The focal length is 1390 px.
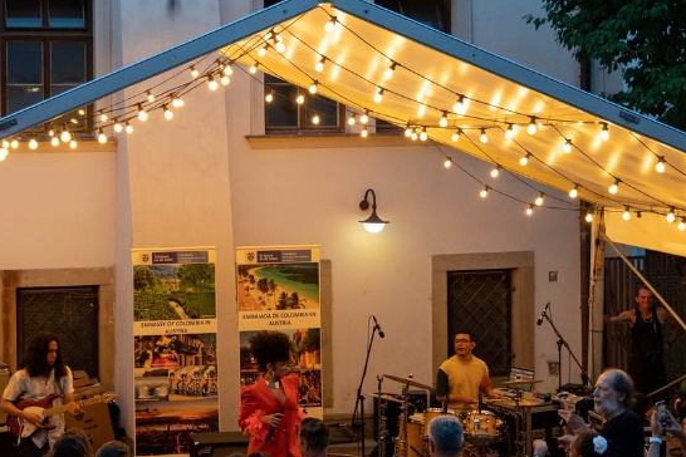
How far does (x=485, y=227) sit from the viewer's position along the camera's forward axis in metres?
15.8

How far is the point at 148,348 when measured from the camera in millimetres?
13329

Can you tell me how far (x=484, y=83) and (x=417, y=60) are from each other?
19.5 inches

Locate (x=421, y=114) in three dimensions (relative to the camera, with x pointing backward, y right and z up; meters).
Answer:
(-11.86, 0.67, 0.97)

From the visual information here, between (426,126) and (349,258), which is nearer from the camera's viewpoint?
(426,126)

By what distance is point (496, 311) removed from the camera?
1599 cm

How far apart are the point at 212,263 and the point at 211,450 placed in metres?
1.93

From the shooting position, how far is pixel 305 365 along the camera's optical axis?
45.9ft

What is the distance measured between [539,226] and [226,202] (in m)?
3.74

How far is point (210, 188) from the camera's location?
14440 millimetres

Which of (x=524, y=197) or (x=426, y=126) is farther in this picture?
(x=524, y=197)

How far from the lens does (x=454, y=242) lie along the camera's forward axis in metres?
15.7

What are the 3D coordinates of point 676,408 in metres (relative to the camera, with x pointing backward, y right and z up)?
(-13.23, 3.19, -1.72)

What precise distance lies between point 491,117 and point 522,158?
1.40m

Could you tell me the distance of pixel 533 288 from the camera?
15.9 metres

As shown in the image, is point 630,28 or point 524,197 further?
point 524,197

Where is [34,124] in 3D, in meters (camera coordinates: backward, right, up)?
(-8.34, -1.84, 0.62)

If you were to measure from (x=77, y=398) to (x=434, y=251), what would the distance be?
448 centimetres

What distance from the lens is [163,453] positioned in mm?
13432

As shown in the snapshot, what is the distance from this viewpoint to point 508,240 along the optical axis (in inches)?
623

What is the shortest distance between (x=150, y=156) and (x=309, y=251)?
192 cm
